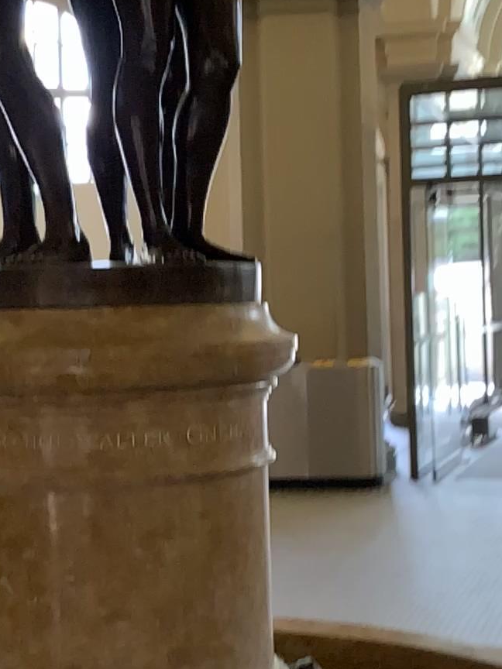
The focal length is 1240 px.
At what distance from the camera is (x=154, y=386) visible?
1.59 metres

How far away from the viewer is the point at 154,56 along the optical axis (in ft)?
5.31

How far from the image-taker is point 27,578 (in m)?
1.61

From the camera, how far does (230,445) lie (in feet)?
5.49

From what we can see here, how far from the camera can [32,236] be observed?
1.72 metres

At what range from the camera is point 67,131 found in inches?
69.5

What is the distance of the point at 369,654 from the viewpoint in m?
2.40

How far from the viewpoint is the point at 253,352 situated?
1.66 metres

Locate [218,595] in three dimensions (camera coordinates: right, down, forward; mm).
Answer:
(-43, 347, 1660)

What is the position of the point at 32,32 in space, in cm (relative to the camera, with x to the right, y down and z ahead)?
(-31, -43, 177)

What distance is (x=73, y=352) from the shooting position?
1.55m
